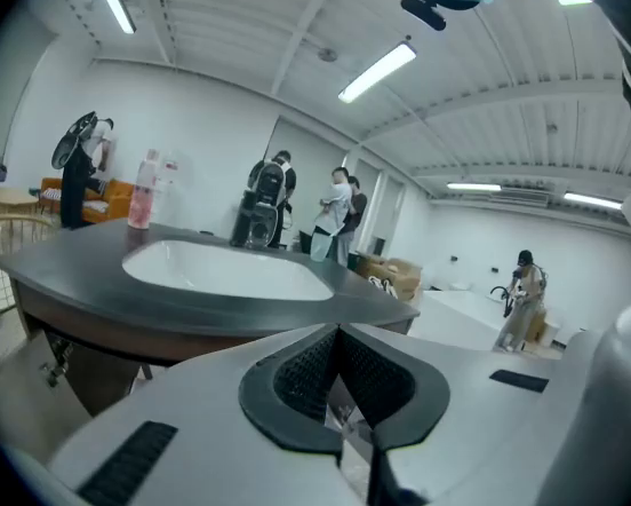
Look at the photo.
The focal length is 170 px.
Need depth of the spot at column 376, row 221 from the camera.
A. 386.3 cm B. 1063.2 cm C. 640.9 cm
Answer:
A.
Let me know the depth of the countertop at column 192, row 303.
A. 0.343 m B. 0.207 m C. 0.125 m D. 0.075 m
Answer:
B.
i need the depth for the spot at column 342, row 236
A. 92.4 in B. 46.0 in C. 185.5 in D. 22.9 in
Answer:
A.
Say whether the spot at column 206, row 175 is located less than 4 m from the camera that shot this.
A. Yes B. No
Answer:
A.
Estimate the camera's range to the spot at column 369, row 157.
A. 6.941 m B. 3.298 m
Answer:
B.
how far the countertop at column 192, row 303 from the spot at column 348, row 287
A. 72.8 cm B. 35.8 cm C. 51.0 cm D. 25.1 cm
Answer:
B.
